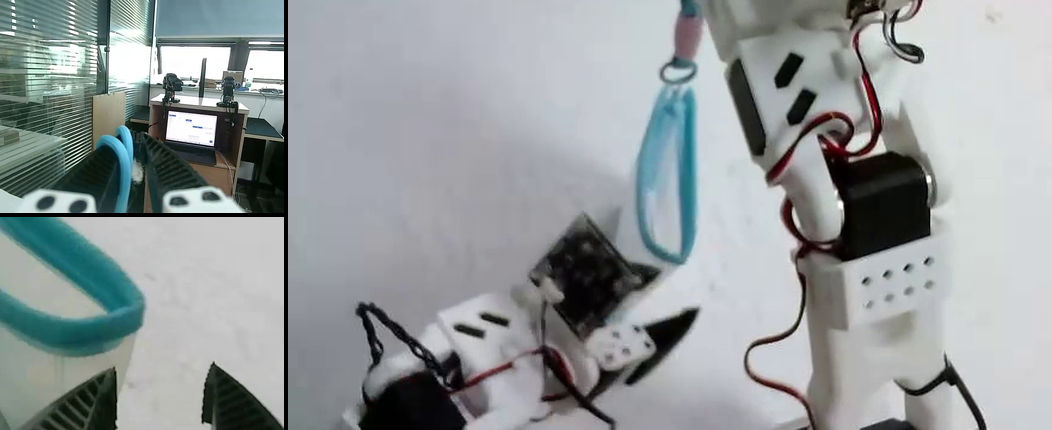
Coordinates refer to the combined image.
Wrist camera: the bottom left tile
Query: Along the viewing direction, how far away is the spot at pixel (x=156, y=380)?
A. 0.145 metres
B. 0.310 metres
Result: B.
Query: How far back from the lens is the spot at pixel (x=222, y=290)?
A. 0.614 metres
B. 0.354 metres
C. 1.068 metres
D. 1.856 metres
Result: B.
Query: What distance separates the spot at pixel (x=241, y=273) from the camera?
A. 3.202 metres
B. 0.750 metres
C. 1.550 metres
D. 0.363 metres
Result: D.
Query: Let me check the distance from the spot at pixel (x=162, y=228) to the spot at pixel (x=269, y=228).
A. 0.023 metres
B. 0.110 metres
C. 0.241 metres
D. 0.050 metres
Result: B.
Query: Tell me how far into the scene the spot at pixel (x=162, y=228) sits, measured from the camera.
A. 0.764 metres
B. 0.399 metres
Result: B.
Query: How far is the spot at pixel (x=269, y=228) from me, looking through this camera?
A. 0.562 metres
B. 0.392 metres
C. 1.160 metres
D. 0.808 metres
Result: B.
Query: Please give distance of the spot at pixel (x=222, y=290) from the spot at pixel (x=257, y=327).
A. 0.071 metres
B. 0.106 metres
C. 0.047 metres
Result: C.
